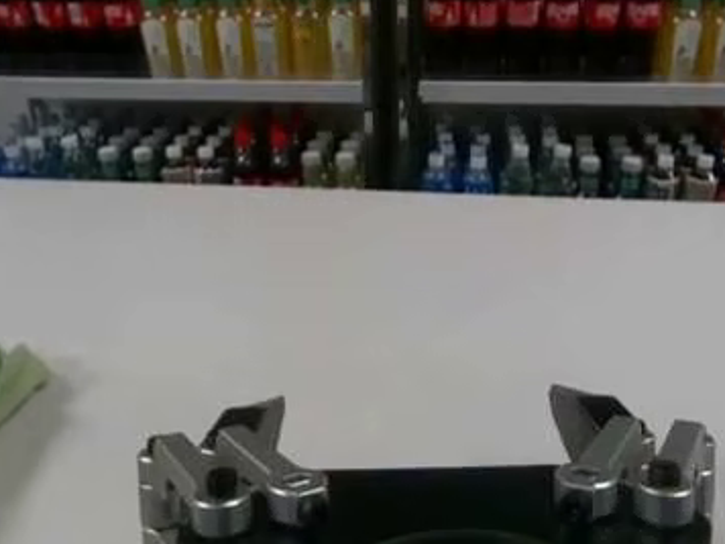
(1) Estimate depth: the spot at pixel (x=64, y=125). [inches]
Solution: 61.1 inches
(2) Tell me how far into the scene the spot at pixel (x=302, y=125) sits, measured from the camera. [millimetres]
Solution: 1479 millimetres
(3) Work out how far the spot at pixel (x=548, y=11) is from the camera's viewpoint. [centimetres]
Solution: 119.7 centimetres
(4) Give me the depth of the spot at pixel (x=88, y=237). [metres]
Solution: 0.559 metres
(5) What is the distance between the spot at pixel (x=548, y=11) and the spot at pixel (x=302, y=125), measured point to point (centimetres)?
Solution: 56.7 centimetres
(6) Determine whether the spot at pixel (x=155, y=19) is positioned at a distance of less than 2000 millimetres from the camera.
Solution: yes
